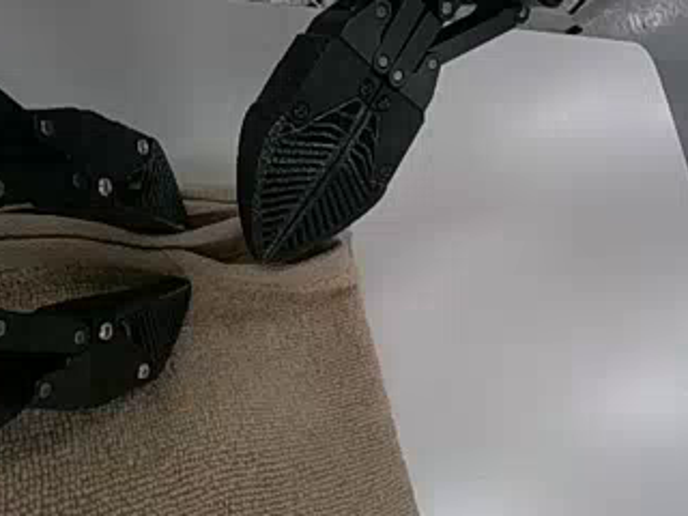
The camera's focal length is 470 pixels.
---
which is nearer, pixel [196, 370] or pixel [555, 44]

pixel [196, 370]

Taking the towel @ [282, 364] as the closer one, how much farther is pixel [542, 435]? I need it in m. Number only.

0.121

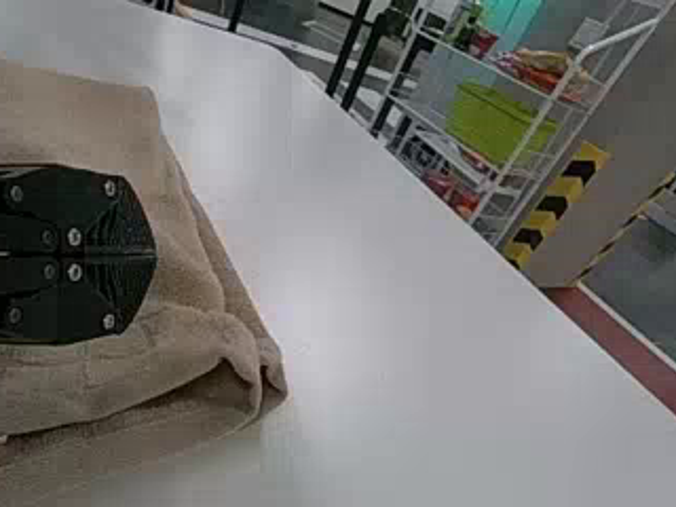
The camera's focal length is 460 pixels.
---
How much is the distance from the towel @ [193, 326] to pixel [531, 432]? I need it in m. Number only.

0.236

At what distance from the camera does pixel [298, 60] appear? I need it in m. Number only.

5.234

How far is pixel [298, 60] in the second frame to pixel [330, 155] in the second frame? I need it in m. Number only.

5.113

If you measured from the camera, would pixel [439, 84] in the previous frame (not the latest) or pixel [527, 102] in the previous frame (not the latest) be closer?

pixel [439, 84] in the previous frame (not the latest)

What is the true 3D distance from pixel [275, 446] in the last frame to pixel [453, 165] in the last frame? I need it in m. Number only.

2.178

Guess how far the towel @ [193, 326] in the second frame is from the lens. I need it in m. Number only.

0.220

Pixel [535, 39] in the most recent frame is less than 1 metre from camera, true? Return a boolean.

False

